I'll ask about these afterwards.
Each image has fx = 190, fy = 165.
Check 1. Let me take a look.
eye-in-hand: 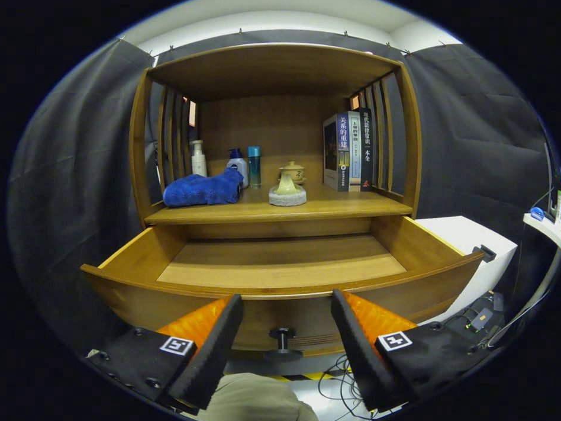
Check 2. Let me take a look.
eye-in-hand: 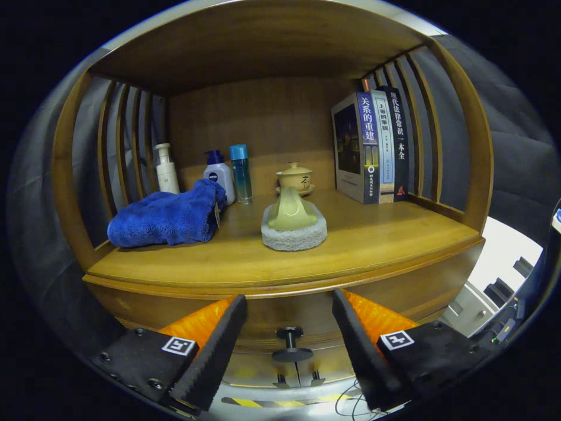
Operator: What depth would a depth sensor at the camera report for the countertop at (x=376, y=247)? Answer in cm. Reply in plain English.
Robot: I'd say 18.0 cm.
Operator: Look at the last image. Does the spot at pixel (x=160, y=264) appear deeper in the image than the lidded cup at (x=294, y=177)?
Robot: No
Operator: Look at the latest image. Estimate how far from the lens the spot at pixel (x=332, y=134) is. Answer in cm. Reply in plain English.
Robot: Maybe 44.8 cm.
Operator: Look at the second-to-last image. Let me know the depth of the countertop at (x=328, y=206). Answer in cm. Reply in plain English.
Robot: It's about 35.0 cm away.
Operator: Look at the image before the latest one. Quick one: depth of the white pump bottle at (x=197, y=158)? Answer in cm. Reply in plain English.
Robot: Its depth is about 53.6 cm.
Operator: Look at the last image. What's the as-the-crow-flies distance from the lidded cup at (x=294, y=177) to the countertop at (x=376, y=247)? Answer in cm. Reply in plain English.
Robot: 25.2 cm or so.
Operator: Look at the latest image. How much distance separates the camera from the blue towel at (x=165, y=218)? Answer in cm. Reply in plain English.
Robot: About 20.8 cm.
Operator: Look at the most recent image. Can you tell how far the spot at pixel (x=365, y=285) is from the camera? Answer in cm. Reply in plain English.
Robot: Depth: 14.2 cm.
